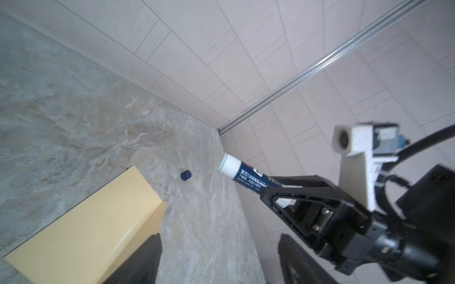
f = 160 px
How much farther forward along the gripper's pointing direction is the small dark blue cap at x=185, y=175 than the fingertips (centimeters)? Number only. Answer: 35.1
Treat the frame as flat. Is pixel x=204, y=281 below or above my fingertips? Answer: Below.
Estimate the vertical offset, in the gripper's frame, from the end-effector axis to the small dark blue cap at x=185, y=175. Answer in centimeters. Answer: down by 19.6
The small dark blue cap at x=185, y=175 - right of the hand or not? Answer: No.
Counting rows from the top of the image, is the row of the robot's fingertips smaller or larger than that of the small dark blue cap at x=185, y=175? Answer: Larger.
